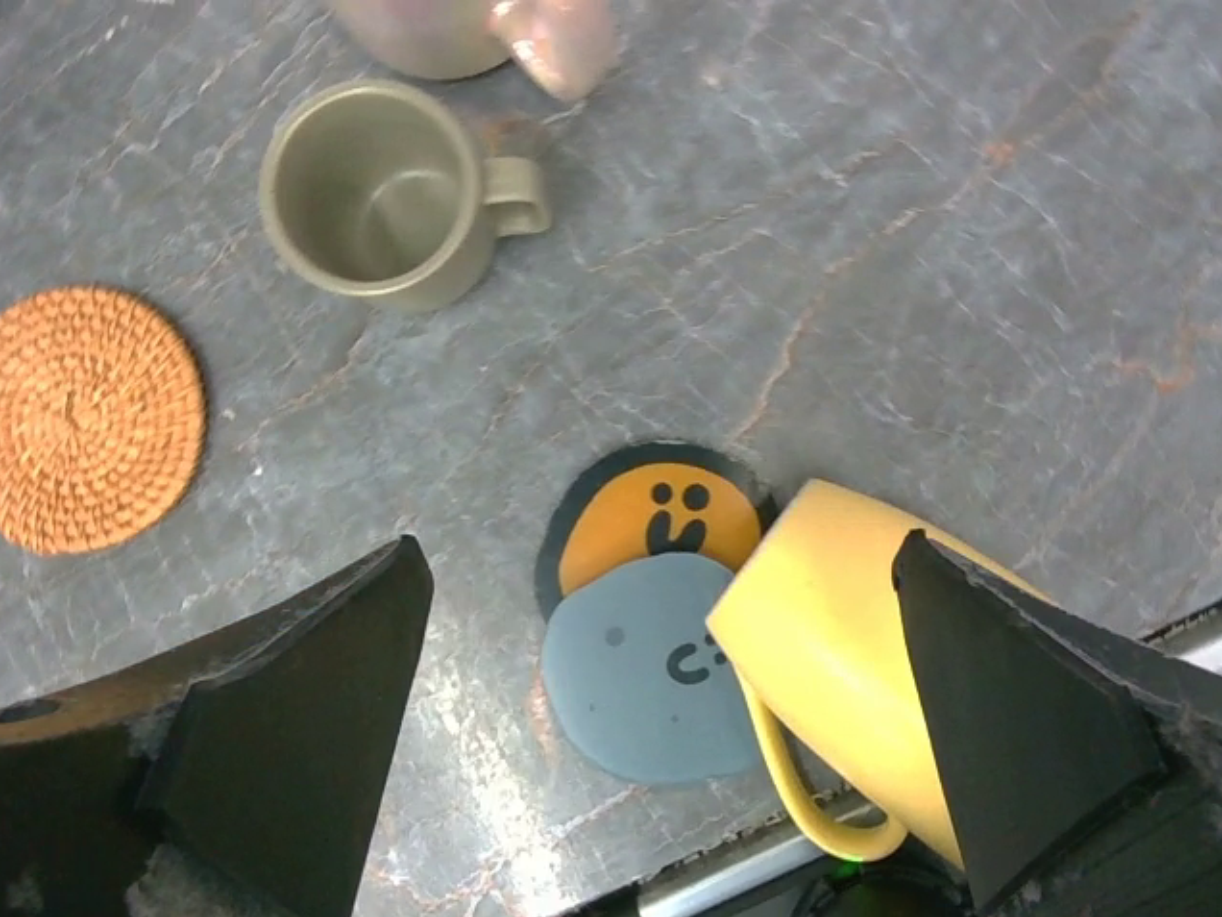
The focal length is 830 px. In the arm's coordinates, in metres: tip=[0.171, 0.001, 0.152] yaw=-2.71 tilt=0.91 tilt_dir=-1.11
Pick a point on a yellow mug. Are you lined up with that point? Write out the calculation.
Yellow mug: at (807, 610)
Where the gripper would land if it went straight down: (683, 520)
Offset right in the picture ≈ 0.036 m
Offset up in the picture ≈ -0.021 m
Picture right, in the arm's axes = (cos(yaw), sin(yaw)) = (cos(-2.71), sin(-2.71)) = (-0.908, -0.418)
Picture up, in the arm's axes = (-sin(yaw), cos(yaw)) = (0.418, -0.908)
Move = offset right × picture right + offset up × picture up = 0.036 × (-0.908, -0.418) + (-0.021) × (0.418, -0.908) = (-0.041, 0.004) m
Goal = tip + move = (0.171, 0.001) + (-0.041, 0.004) = (0.130, 0.005) m
Distance to move = √((-0.041)² + 0.004²) = 0.041 m
Lined up (within 0.02 m)? 0.041 ≥ 0.02, so no
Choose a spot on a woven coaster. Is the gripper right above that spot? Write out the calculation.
Woven coaster: at (77, 395)
Where the gripper would land if it went straight down: (683, 520)
Offset right in the picture ≈ -0.223 m
Offset up in the picture ≈ 0.046 m
Picture right, in the arm's axes = (cos(yaw), sin(yaw)) = (cos(-2.71), sin(-2.71)) = (-0.908, -0.418)
Picture up, in the arm's axes = (-sin(yaw), cos(yaw)) = (0.418, -0.908)
Move = offset right × picture right + offset up × picture up = -0.223 × (-0.908, -0.418) + 0.046 × (0.418, -0.908) = (0.222, 0.051) m
Goal = tip + move = (0.171, 0.001) + (0.222, 0.051) = (0.393, 0.052) m
Distance to move = √(0.222² + 0.051²) = 0.228 m
Lined up (within 0.02 m)? 0.228 ≥ 0.02, so no
